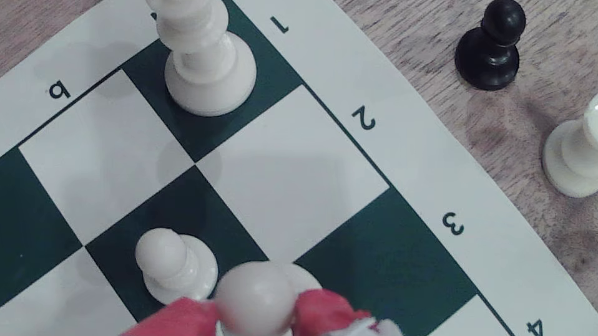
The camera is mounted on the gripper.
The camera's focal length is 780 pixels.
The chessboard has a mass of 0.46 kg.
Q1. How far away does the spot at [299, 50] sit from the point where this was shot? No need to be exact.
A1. 8 in

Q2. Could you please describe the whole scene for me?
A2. A chessboard with dark green and white squares lies on a wooden surface, with several white pieces on it. Pinkish-red gripper tips at the bottom edge are close around a white piece with a rounded top. A black pawn and another white piece stand off the board on the right.

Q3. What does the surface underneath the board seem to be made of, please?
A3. It seems to be made of wood, or something with a wood-grain finish.

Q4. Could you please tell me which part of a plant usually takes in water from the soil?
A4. The roots usually take in water from the soil.

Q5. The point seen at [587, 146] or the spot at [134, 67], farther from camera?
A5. The spot at [134, 67]

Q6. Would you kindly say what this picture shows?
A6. It shows a close view from above of part of a chess set, with pinkish-red gripper tips around one of the white pieces.

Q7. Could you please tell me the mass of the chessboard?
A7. The chessboard has a mass of 0.46 kg.

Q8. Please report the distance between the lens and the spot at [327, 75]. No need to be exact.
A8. 8 in

